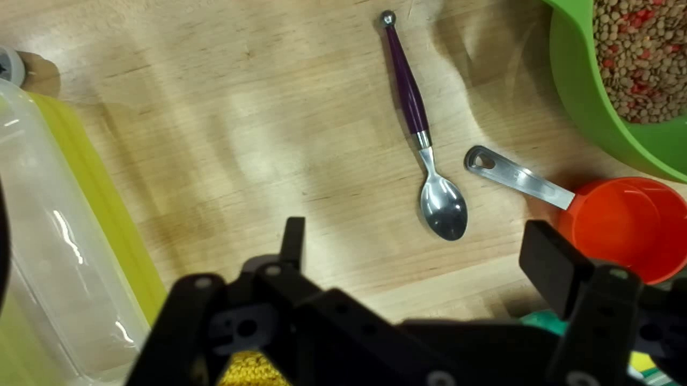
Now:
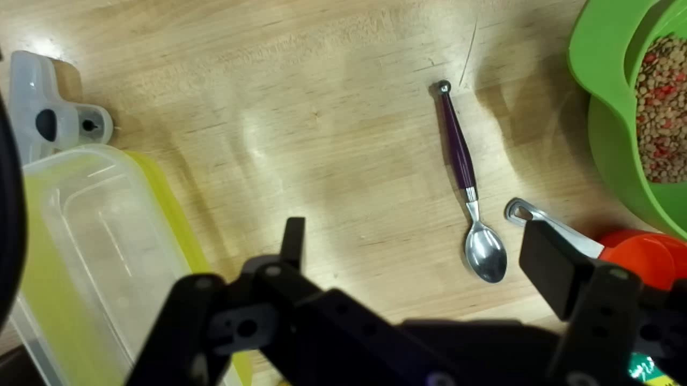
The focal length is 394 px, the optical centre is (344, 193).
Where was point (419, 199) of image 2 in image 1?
[368, 148]
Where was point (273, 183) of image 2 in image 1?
[204, 132]
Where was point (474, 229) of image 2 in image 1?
[430, 181]
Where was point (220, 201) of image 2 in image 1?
[148, 153]
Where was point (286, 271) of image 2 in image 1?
on the gripper
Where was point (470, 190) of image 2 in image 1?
[421, 134]
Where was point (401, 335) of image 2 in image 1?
on the gripper
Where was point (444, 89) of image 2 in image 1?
[388, 20]
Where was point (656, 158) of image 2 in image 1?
[634, 95]
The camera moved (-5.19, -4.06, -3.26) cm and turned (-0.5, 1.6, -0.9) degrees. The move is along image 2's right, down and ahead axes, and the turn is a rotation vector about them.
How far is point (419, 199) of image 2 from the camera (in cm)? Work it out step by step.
Match in image 1: (368, 148)
Lens distortion: small
Without the rotation = (368, 148) rotated by (0.5, -1.6, 0.9) degrees = (358, 145)
Disparity in x = 358 - 419 = -61 px
Pixels from centre = 358 - 344 = 14 px
Depth = (focal length · move right - pixels from centre · move ahead) / disparity = (394 · (-5.19) - 14 · (-3.26)) / (-61) = (-2044.86 - (-45.64)) / (-61) = -1999.22 / (-61) = 32.8 cm
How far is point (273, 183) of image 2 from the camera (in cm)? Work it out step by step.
Match in image 1: (204, 132)
Lens distortion: small
Without the rotation = (204, 132) rotated by (0.5, -1.6, 0.9) degrees = (192, 126)
Disparity in x = 192 - 273 = -81 px
Pixels from centre = 192 - 344 = -152 px
Depth = (focal length · move right - pixels from centre · move ahead) / disparity = (394 · (-5.19) - (-152) · (-3.26)) / (-81) = (-2044.86 - 495.52) / (-81) = -2540.38 / (-81) = 31.4 cm
